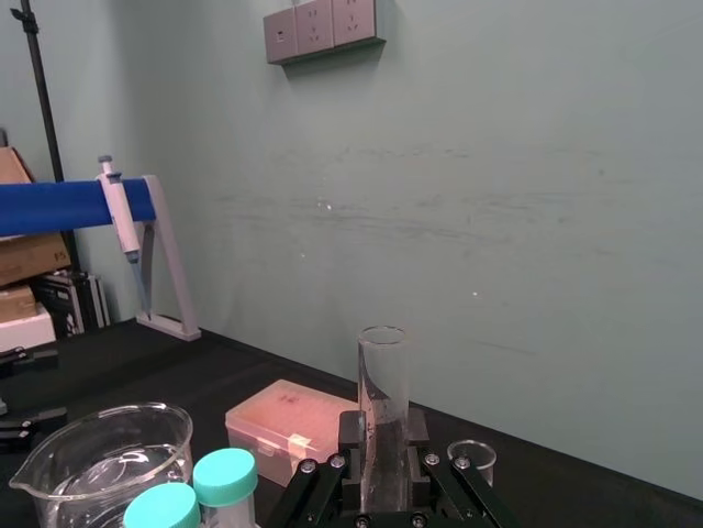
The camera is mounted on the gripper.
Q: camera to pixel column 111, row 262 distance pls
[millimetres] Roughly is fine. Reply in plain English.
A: Seen from the camera, pixel column 111, row 262 lies at a depth of 1586mm.
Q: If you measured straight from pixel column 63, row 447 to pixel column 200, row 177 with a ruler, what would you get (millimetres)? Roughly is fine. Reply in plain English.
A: The actual distance between pixel column 63, row 447 and pixel column 200, row 177 is close to 967mm.
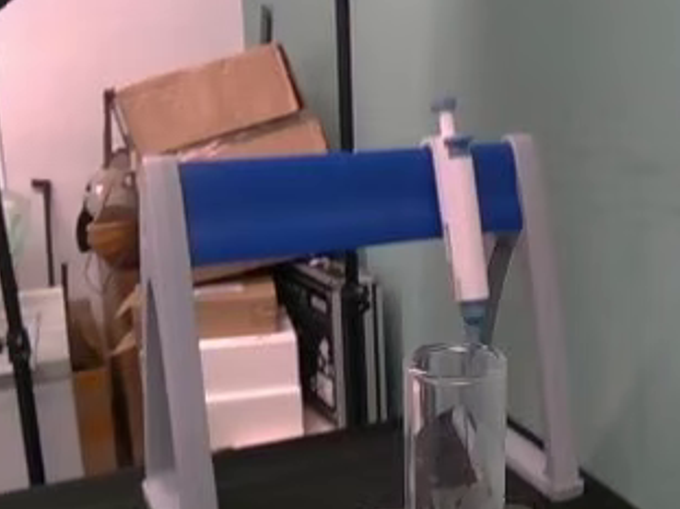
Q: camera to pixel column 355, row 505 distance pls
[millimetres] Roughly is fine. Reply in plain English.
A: Seen from the camera, pixel column 355, row 505 lies at a depth of 670mm.
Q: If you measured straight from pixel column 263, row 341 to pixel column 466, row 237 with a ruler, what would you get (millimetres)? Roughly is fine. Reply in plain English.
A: The actual distance between pixel column 263, row 341 and pixel column 466, row 237 is close to 1181mm.
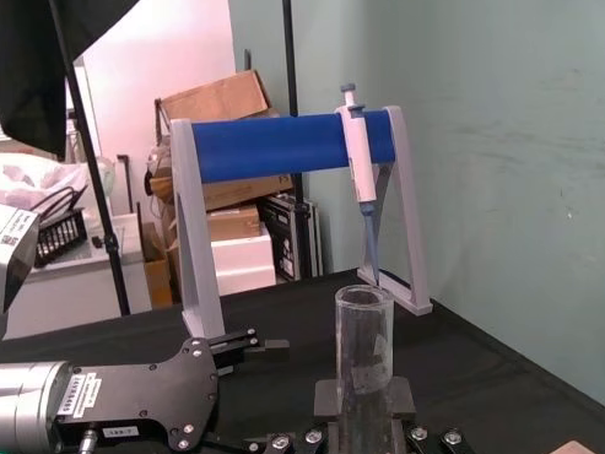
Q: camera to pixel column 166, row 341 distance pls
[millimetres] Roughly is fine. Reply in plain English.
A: Seen from the camera, pixel column 166, row 341 lies at a depth of 631mm.
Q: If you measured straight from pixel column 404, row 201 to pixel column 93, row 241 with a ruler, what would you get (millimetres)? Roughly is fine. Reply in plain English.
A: The actual distance between pixel column 404, row 201 and pixel column 93, row 241 is close to 789mm.
